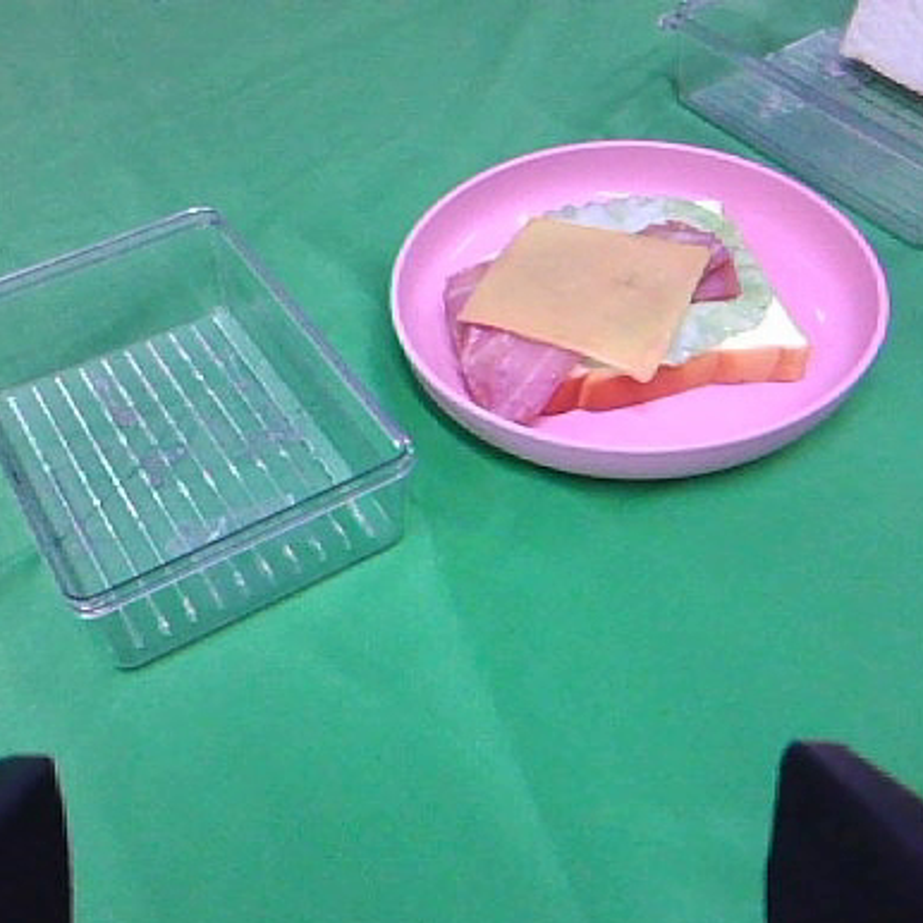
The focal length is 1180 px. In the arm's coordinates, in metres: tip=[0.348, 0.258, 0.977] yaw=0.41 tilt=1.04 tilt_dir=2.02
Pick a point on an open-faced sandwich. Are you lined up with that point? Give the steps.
Open-faced sandwich: pixel (622, 314)
Going straight down, the gripper lands: below the image
Gap right in the image ≈ 0.079 m
Gap up in the image ≈ 0.329 m
Image right, in the arm's axes = (cos(yaw), sin(yaw)) = (cos(0.41), sin(0.41)) = (0.917, 0.399)
Image up, in the arm's axes = (-sin(yaw), cos(yaw)) = (-0.399, 0.917)
Move = gap right × image right + gap up × image up = 0.079 × (0.917, 0.399) + 0.329 × (-0.399, 0.917) = (-0.059, 0.333) m
Target = tip + move = (0.348, 0.258) + (-0.059, 0.333) = (0.289, 0.591) m
Distance to move = √((-0.059)² + 0.333²) = 0.338 m
Lined up (within 0.02 m)? 0.338 ≥ 0.02, so no
